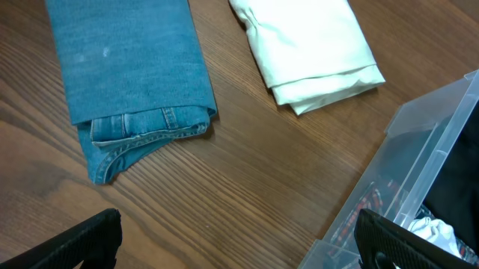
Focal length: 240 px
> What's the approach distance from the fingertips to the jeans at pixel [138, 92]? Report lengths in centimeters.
21.6
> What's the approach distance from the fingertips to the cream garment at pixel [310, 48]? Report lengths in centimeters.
29.4
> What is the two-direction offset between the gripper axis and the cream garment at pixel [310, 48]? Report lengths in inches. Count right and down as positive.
3.9, -1.2
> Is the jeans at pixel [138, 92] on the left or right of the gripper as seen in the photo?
left
